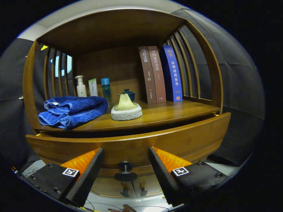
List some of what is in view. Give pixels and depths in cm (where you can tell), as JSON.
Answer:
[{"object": "folded blue towel", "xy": [73, 110], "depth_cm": 18.2}, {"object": "countertop", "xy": [172, 113], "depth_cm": 22.1}, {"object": "small dark lidded pot", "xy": [132, 95], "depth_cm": 39.8}, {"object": "dark round knob", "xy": [125, 171]}]

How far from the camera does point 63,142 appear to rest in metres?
0.11

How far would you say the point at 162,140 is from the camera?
13.4 centimetres

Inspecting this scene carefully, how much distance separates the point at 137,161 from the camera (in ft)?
0.43

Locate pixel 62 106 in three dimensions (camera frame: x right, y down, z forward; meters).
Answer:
(-0.215, -0.001, 0.199)

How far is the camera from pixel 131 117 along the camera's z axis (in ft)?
0.67

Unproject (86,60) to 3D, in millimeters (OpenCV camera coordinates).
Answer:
(-313, -318, 440)

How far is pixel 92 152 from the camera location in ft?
0.35

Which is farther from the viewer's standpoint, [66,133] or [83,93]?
[83,93]

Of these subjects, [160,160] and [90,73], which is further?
[90,73]

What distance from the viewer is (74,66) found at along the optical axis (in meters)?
0.43

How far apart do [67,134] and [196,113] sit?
300 millimetres

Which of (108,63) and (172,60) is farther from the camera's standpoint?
(108,63)

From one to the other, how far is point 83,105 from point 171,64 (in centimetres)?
34.0

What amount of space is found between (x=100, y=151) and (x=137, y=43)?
0.58 meters

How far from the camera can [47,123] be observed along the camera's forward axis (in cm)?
15.9

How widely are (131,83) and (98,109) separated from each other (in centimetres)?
29.0

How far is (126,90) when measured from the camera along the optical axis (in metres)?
0.41
